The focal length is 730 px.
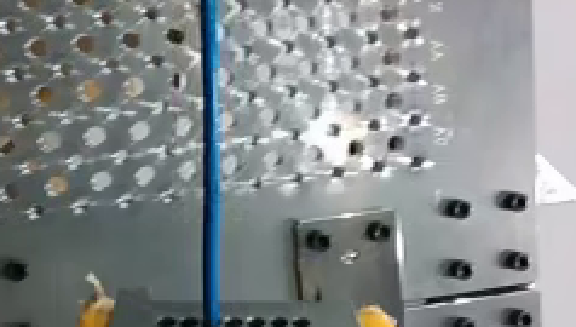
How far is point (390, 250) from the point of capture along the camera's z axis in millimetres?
353

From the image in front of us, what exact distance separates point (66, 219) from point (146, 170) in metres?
0.042

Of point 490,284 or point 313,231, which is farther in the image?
point 490,284

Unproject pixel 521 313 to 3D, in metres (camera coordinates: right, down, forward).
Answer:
(0.118, 0.076, 0.376)

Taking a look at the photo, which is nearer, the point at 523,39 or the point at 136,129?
the point at 136,129

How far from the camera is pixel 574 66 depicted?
1.345ft

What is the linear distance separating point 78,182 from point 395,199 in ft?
0.495

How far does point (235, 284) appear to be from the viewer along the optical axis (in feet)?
1.120

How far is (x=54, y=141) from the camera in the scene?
0.317 metres

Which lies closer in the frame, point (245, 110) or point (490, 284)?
point (245, 110)

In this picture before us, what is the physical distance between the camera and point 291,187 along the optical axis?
345mm

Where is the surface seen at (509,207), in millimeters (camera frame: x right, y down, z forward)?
(109, 22, 372)

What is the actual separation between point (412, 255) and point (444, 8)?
4.65 inches

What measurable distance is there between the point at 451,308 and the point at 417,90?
110 mm

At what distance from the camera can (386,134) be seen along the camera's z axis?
355mm

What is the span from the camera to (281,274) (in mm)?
346

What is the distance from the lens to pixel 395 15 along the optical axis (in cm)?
35.2

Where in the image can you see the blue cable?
[209,95]
